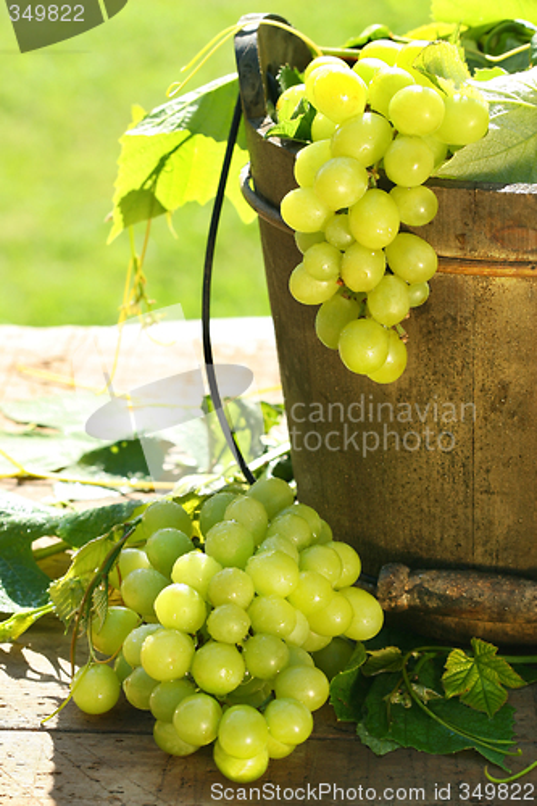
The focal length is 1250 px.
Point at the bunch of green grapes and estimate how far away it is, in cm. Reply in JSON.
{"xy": [368, 211], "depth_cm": 44.9}
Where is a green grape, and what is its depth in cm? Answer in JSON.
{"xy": [363, 139], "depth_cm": 45.0}
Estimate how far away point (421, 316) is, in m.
0.497
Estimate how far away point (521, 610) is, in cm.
52.5
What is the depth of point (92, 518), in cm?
60.3
